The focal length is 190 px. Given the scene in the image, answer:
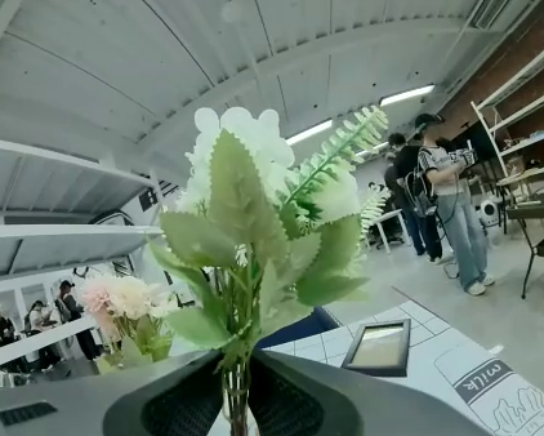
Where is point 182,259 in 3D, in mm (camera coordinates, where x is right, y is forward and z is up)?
(-39, 78, -18)

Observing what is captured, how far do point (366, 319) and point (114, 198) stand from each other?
1.79 metres

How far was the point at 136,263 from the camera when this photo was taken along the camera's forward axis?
1.45m

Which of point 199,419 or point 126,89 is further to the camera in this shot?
point 126,89

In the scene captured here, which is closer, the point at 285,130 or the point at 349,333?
the point at 349,333

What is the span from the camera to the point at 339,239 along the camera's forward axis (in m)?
0.10

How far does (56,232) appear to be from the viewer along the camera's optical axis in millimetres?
530

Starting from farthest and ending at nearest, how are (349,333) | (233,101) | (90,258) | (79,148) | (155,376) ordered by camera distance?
(233,101), (79,148), (90,258), (349,333), (155,376)

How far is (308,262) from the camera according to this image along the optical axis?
88mm

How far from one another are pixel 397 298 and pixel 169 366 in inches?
103.40

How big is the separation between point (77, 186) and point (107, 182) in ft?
0.68

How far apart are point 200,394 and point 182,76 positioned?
2425 millimetres

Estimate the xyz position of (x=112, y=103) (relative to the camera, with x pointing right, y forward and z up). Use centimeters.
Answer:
(-152.2, 148.9, 124.9)

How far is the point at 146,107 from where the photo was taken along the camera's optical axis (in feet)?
5.89

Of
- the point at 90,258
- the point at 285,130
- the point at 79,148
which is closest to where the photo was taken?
the point at 90,258

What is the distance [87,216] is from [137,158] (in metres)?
1.18

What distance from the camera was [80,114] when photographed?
1.31 meters

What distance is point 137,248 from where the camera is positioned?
1.40m

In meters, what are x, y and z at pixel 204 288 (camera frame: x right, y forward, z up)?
(-0.030, 0.079, -0.031)

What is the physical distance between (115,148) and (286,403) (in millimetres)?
2647

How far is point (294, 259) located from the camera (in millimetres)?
86

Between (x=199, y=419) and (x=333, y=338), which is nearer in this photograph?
(x=199, y=419)

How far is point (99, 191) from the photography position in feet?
3.63
